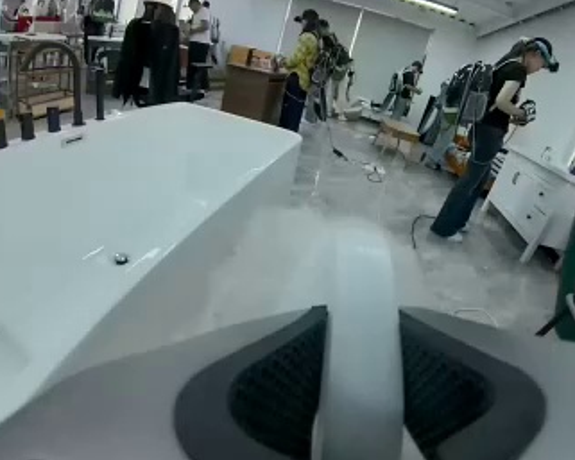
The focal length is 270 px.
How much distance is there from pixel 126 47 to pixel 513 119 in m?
2.747

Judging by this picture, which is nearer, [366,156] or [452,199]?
[452,199]

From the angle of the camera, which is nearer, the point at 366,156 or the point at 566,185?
the point at 566,185

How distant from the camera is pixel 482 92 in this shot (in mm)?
1210

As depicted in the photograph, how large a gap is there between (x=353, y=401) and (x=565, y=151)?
3053 millimetres

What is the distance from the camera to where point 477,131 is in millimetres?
1316

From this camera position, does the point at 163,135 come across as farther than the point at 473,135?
No

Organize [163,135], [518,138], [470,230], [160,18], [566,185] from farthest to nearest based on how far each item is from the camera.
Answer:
[518,138], [470,230], [160,18], [566,185], [163,135]

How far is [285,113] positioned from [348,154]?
87.4 cm

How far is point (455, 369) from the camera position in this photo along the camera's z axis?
0.068 meters

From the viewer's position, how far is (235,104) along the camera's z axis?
244.7 centimetres

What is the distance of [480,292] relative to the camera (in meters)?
1.302

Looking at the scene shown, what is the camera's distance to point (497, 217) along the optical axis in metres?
2.230

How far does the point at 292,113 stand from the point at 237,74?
2.250 ft

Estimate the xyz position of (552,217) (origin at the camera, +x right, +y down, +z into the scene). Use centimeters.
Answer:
(185.0, -0.3, 135.9)

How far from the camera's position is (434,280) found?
1361 mm

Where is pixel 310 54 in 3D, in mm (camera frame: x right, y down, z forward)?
(168, -1700, 2283)

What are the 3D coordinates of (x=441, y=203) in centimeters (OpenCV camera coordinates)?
(144.3, -21.8, 227.2)

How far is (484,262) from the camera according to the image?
1.556 meters

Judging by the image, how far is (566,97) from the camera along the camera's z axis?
1577 mm

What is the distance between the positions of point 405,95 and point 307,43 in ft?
8.167

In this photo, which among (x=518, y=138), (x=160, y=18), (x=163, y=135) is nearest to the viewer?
(x=163, y=135)

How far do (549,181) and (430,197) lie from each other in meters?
1.088
